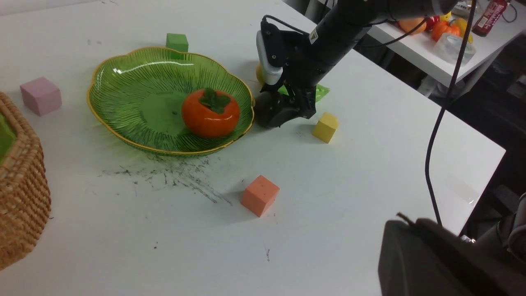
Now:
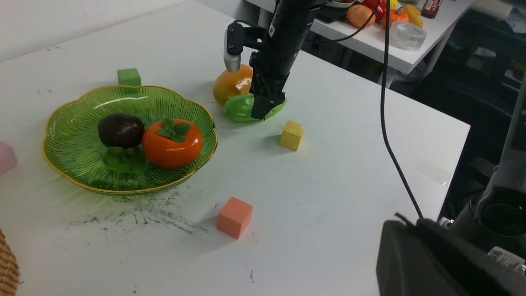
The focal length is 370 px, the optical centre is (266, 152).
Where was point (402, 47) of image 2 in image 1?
[447, 60]
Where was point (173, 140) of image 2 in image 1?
[212, 110]
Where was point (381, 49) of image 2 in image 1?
[426, 58]
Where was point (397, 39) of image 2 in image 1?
[444, 51]
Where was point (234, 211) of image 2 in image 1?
[261, 190]
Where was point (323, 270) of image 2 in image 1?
[337, 263]
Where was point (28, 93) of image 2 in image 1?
[79, 40]
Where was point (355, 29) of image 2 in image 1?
[402, 33]
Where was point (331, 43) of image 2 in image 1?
[377, 44]
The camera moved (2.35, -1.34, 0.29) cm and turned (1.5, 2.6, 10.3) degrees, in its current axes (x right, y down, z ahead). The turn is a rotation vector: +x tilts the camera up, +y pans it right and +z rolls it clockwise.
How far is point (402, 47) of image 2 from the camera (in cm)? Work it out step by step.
Match in image 1: (447, 60)
Lens distortion: small
Corrected for the turn = (447, 60) rotated by (-1.5, -2.6, -10.3) degrees = (408, 43)
Shift in x = 408 - 402 = 6 px, too small to triangulate
Depth by eye ≈ 118.0 cm
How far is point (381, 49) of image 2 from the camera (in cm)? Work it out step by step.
Match in image 1: (426, 58)
Lens distortion: small
Corrected for the turn = (426, 58) rotated by (-1.5, -2.6, -10.3) degrees = (388, 45)
Shift in x = 388 - 381 = 7 px, too small to triangulate
Depth by eye ≈ 113.5 cm
